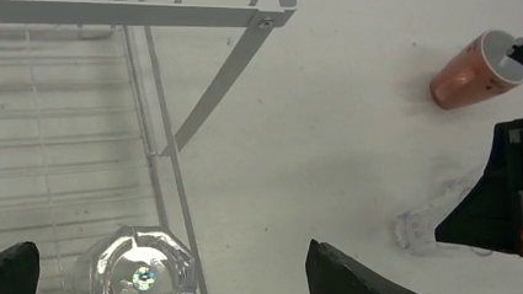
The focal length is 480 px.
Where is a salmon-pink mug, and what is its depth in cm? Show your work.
Pixel: (475, 75)
Edge pixels: (466, 48), (483, 99)
Apparent size = sqrt((483 - 466)^2 + (99 - 48)^2) = 54 px
True size: about 5.9 cm
Depth = focal length * true size / apparent size = 480 * 5.9 / 54 = 52.4 cm
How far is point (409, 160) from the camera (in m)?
0.547
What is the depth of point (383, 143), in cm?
54.3
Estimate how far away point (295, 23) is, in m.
0.555
